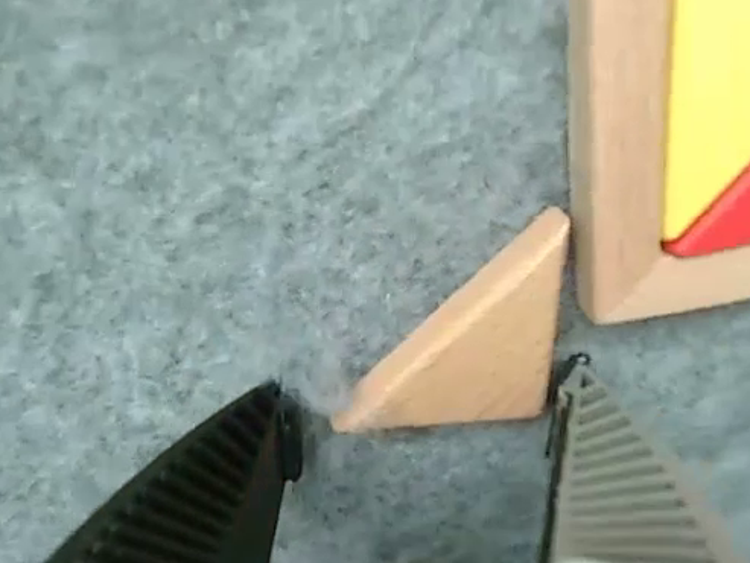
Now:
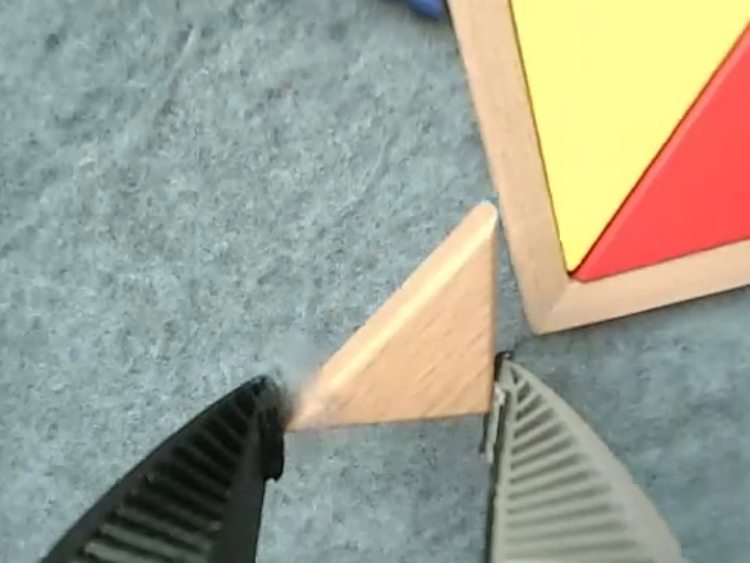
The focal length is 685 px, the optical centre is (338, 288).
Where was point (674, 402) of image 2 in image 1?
[737, 405]
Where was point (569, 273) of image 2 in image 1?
[666, 244]
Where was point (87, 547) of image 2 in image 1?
on the gripper
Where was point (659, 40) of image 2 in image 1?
out of view
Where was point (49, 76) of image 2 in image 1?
out of view
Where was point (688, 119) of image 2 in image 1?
out of view
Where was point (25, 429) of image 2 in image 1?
out of view
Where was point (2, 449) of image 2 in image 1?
out of view
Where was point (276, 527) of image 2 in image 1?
hidden
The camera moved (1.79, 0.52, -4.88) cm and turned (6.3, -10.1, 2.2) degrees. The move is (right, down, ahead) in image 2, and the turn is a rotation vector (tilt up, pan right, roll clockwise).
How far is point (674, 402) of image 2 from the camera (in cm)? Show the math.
In image 1: (737, 405)
Lens distortion: small
Without the rotation = (737, 405) rotated by (-6.3, 10.1, -2.2) degrees = (940, 486)
Disparity in x = 940 - 674 = 266 px
Pixels from centre = 940 - 338 = 602 px
Depth = (focal length × move right - pixels from centre × move ahead) / disparity = (685 × 1.79 - 602 × (-4.88)) / 266 = (1226.15 - (-2937.76)) / 266 = 4163.91 / 266 = 15.7 cm
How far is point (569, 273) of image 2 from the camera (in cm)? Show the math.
In image 1: (666, 244)
Lens distortion: small
Without the rotation = (666, 244) rotated by (-6.3, 10.1, -2.2) degrees = (828, 302)
Disparity in x = 828 - 569 = 259 px
Pixels from centre = 828 - 338 = 490 px
Depth = (focal length × move right - pixels from centre × move ahead) / disparity = (685 × 1.79 - 490 × (-4.88)) / 259 = (1226.15 - (-2391.2)) / 259 = 3617.35 / 259 = 14.0 cm
